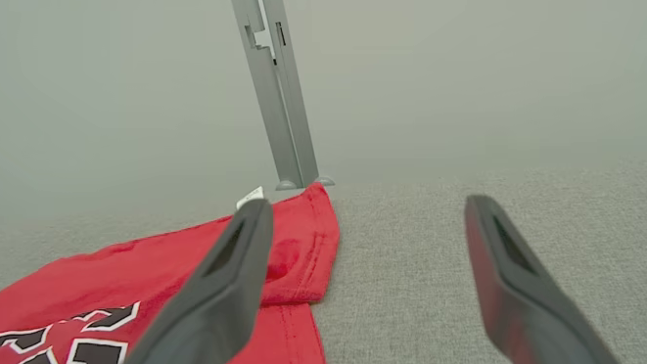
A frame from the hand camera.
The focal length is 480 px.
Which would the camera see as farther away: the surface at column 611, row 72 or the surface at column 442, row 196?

That would be the surface at column 611, row 72.

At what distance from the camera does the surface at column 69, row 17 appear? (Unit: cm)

The surface at column 69, row 17 sits about 77.9 centimeters away.

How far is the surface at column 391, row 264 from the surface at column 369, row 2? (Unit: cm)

Just about 47.1 centimeters.

